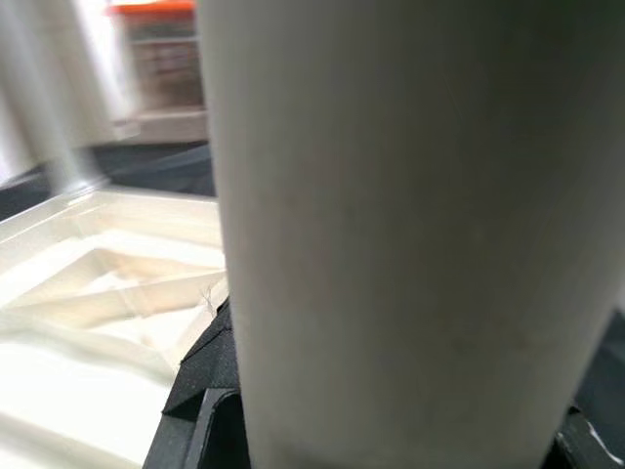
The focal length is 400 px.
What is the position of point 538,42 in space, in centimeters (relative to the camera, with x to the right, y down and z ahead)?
(2.2, -1.8, 3.7)

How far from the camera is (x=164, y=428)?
0.201 ft

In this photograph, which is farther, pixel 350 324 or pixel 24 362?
pixel 24 362

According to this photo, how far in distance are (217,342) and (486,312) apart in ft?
0.159

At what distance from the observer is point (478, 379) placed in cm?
5.2

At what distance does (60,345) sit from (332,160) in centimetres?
28.2

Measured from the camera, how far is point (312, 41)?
0.040 m

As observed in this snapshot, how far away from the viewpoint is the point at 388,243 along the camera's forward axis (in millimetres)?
45

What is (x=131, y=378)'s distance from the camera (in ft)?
0.768

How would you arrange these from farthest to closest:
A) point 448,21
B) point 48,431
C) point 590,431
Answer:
point 48,431, point 590,431, point 448,21

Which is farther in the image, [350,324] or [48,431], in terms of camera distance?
[48,431]

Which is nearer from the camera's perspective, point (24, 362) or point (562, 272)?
point (562, 272)

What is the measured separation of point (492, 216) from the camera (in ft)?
0.141

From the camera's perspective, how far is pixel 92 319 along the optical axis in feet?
0.895

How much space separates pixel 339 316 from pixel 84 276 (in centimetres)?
31.9

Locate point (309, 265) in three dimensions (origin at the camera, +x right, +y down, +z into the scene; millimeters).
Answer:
(0, 4, 49)

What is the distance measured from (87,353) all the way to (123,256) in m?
0.100

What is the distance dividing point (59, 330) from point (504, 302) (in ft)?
0.971

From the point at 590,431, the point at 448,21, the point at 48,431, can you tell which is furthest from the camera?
the point at 48,431

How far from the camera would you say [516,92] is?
0.039 meters

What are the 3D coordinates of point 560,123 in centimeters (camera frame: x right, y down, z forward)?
(2.6, -1.1, 4.0)

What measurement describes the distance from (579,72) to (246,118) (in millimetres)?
35

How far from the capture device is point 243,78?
45 millimetres
